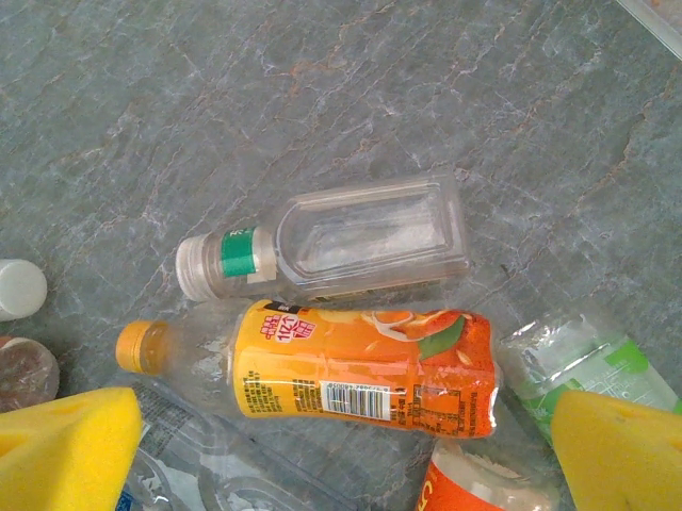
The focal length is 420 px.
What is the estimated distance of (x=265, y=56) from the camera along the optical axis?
318mm

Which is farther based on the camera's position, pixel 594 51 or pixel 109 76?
pixel 109 76

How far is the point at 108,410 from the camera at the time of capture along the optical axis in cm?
8.1

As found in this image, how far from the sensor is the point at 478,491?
0.575ft

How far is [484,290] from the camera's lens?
0.251 m

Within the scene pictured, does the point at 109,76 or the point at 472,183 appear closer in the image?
the point at 472,183

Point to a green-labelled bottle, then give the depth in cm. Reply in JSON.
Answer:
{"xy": [581, 356], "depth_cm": 18.4}

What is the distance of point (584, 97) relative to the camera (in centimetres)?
26.8

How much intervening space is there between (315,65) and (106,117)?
0.571 ft

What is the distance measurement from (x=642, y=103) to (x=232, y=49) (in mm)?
291

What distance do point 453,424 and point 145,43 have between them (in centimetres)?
36.4

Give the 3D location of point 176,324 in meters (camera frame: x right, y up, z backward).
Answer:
(-0.093, -0.040, -0.229)

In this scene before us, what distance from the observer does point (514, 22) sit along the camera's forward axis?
0.289 m

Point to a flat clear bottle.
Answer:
(341, 238)

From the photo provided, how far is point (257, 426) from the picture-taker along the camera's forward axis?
25.5 cm

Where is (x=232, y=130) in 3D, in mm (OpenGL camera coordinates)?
(-83, 90, -307)

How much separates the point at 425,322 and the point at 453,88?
0.171m

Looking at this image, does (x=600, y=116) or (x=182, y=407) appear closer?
(x=182, y=407)

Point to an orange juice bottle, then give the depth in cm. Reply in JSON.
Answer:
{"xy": [362, 366], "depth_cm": 19.4}

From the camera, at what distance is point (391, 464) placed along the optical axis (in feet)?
0.778
